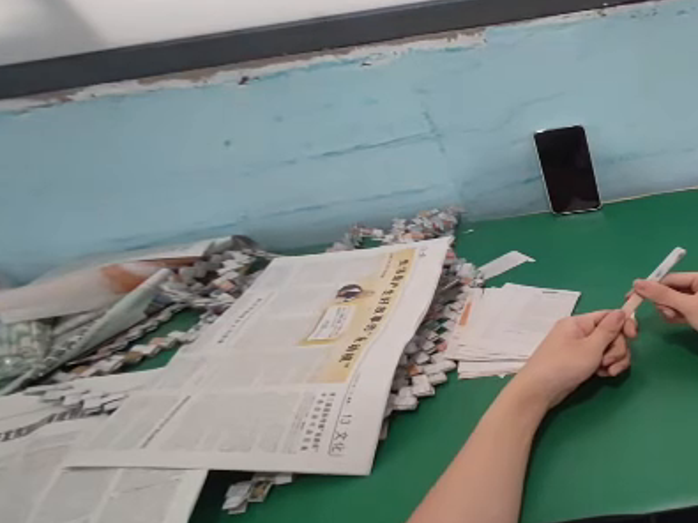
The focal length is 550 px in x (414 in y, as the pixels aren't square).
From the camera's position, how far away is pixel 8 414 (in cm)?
76.3

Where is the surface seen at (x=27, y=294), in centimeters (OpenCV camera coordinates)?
(-39.7, 6.7, 98.0)

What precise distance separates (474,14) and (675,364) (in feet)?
1.982

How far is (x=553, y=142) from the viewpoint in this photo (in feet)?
2.572

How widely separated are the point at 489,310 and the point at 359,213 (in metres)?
0.391

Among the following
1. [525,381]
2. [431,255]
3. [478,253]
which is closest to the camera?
[525,381]

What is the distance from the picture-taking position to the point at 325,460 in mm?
536

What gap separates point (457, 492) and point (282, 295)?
1.496ft

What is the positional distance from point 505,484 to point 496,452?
0.032 meters

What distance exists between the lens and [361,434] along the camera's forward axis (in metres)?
0.532

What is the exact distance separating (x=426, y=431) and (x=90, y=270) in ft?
2.094

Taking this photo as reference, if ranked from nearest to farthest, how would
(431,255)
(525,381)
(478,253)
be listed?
1. (525,381)
2. (431,255)
3. (478,253)

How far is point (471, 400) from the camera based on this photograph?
549mm

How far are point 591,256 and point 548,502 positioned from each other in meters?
0.418

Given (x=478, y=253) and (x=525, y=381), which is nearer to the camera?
(x=525, y=381)

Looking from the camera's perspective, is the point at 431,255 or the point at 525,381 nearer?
the point at 525,381

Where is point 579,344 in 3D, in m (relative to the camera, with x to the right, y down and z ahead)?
(0.193, 0.099, 0.459)

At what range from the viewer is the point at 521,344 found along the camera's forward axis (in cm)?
59.0

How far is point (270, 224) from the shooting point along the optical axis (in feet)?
3.399

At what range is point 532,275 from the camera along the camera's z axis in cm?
69.4

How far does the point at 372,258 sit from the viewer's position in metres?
0.790

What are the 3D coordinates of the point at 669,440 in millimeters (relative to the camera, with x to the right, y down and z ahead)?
(264, 212, 411)
